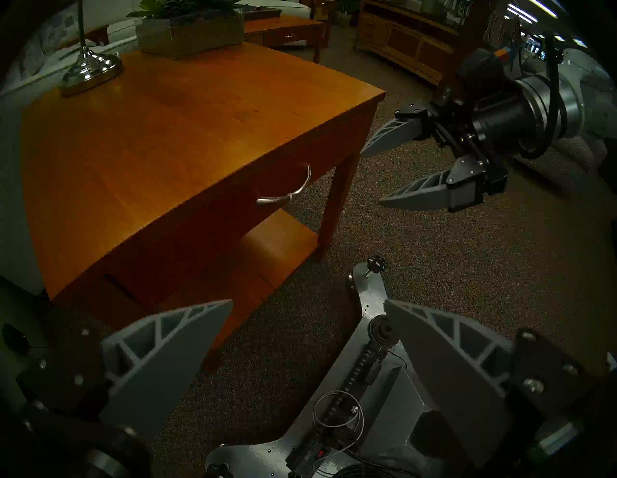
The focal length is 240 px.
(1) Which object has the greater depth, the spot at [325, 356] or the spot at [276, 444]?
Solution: spot at [325, 356]
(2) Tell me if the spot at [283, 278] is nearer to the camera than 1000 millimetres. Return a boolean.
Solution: true
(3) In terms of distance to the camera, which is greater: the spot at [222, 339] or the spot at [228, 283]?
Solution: spot at [228, 283]
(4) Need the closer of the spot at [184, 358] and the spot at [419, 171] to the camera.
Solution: spot at [184, 358]
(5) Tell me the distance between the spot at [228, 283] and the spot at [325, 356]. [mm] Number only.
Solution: 370
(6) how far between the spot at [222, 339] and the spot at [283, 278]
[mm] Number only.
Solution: 239
